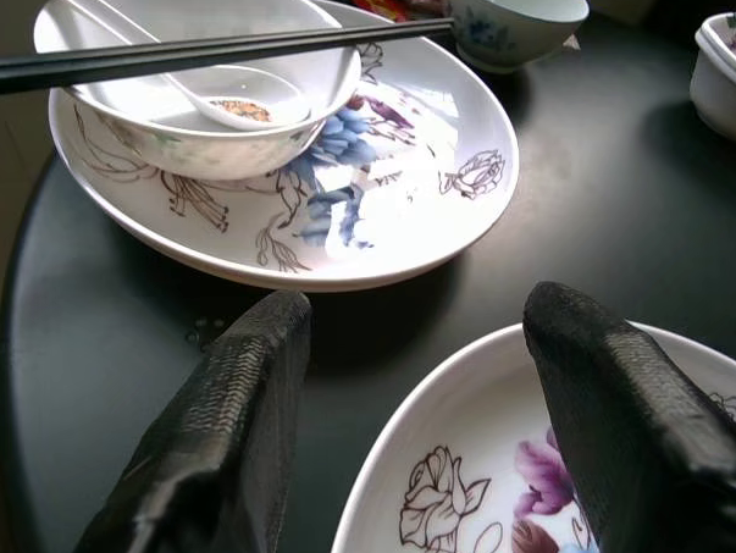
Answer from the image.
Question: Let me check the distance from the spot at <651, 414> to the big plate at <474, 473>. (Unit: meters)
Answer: roughly 0.119 meters

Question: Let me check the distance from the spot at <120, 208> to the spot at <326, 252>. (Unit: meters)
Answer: roughly 0.083 meters

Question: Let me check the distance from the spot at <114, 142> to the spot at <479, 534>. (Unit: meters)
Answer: roughly 0.206 meters

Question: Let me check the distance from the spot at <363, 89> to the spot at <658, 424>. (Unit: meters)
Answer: roughly 0.274 meters

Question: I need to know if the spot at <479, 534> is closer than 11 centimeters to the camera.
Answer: No

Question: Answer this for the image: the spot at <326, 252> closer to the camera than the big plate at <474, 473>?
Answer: No

